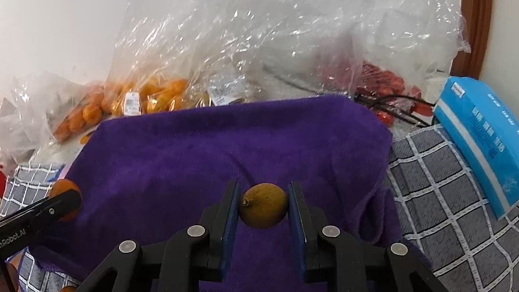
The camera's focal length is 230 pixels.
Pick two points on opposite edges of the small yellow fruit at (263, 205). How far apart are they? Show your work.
True size: about 2.3 cm
Opposite edges: (263, 183), (263, 228)
Size in the image = 228 - 183 = 45 px
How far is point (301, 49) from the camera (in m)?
0.225
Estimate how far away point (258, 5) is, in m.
0.212
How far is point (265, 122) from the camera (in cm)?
25.2
